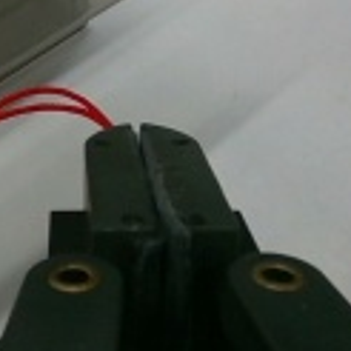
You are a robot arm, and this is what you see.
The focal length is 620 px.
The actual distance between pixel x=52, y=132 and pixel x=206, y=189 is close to 168 mm.
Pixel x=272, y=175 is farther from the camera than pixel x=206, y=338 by 158 mm.
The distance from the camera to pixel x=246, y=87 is 267 mm.
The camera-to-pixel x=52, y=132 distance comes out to 248 mm.
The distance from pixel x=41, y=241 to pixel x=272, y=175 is 90 mm.
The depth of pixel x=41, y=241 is 221 mm.
